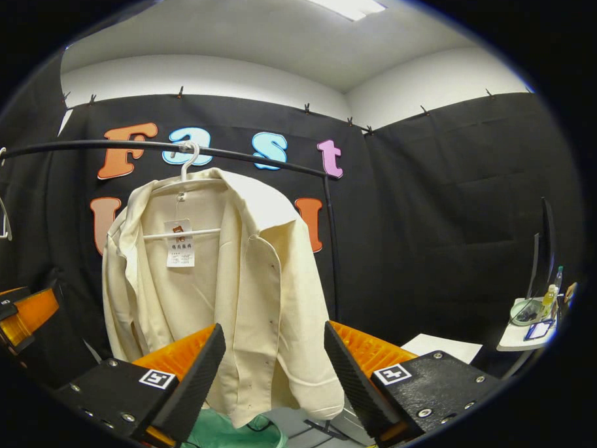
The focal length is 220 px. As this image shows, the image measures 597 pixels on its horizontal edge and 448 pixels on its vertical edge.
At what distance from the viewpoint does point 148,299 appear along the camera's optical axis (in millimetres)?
277

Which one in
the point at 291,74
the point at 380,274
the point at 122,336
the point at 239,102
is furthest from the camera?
the point at 291,74

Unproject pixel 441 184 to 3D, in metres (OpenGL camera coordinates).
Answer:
(0.953, 0.302, -1.121)

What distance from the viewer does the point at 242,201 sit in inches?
11.38

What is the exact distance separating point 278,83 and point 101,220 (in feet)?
8.006

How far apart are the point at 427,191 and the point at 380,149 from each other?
575 mm

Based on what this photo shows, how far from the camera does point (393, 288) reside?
130.9 cm

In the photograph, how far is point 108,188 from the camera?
0.615 meters

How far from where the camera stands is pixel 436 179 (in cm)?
114.8

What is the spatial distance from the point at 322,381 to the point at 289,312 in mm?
168

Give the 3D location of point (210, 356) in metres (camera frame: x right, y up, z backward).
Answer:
(-0.050, -0.091, -0.093)

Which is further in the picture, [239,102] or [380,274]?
[380,274]

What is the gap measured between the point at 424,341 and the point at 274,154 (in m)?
1.369

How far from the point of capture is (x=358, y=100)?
2323 millimetres

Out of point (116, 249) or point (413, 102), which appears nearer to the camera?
point (116, 249)

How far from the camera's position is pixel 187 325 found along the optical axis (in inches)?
12.61

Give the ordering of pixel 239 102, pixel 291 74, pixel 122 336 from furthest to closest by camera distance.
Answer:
pixel 291 74, pixel 239 102, pixel 122 336

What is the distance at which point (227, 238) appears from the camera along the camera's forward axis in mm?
305

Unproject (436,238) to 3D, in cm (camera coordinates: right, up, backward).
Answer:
(89.9, -9.3, -113.3)

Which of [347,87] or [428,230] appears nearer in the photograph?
[428,230]

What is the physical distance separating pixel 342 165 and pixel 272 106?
0.638 meters

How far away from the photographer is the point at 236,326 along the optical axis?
0.277 m

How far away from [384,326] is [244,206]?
4.972ft
